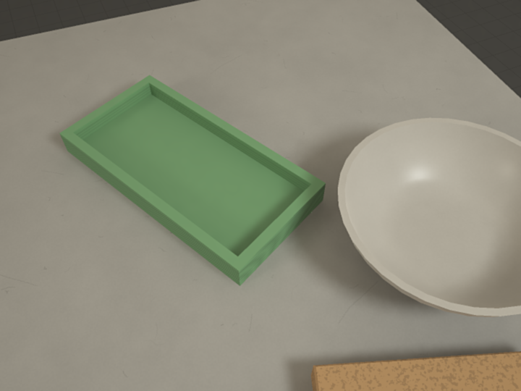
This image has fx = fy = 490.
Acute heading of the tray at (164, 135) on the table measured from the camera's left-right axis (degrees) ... 40 degrees
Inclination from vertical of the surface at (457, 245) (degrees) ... 90 degrees
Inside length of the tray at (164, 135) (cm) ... 11 centimetres
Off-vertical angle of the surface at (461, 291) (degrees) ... 61 degrees
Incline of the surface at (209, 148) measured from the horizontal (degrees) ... 0 degrees
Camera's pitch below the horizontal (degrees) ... 52 degrees
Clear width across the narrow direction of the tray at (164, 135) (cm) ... 5 centimetres
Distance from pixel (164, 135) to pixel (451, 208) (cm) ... 15 centimetres
